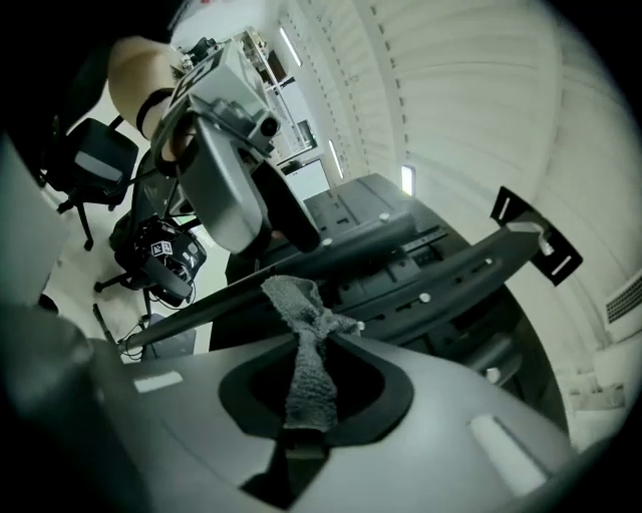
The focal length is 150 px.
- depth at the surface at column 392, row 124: 152.2 centimeters
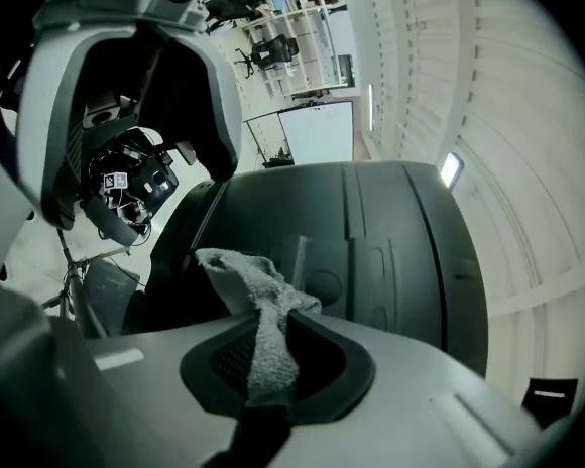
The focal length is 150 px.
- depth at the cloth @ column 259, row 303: 9.8 centimeters
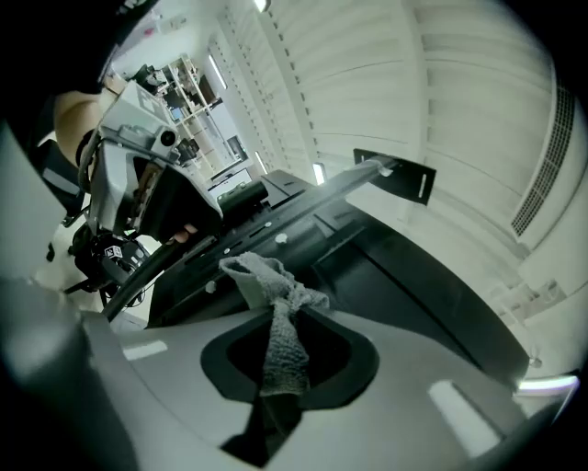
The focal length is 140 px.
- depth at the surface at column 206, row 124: 330.3 centimeters
